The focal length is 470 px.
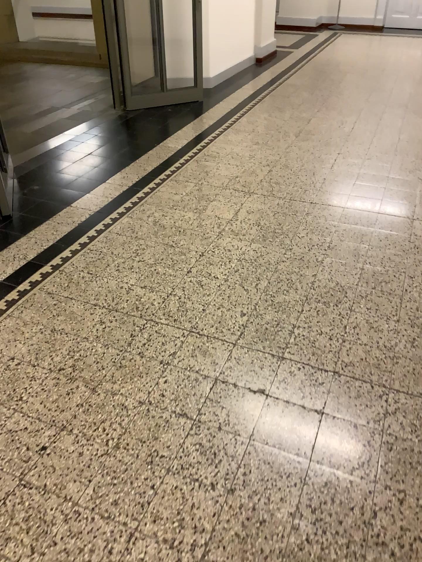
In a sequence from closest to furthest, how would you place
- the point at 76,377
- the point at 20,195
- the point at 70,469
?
the point at 70,469 < the point at 76,377 < the point at 20,195

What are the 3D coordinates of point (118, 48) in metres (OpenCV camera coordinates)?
(-0.87, -2.17, 4.48)

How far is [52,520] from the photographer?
1343mm

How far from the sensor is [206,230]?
107 inches

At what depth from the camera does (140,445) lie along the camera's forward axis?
1.54m

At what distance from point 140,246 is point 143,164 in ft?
3.87

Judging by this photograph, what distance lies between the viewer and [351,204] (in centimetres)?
297

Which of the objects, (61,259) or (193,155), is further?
(193,155)

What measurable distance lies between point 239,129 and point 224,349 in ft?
9.35

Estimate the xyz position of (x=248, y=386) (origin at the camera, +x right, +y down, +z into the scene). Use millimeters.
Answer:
(142, 415, 1742)

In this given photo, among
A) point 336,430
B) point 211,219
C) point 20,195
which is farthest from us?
point 20,195

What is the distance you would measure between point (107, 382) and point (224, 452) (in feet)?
1.73

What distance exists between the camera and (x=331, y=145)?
3.88m

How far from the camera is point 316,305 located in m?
2.13

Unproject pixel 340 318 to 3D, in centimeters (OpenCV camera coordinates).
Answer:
(57, 19, 206)

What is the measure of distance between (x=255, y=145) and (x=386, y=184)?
1178mm

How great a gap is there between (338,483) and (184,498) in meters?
0.47

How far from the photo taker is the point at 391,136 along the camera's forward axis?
4047 millimetres

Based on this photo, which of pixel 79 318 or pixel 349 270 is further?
pixel 349 270

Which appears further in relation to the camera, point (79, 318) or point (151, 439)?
point (79, 318)

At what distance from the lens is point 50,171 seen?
3439 millimetres

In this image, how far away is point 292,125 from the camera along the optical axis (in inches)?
171

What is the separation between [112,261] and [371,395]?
1434 mm
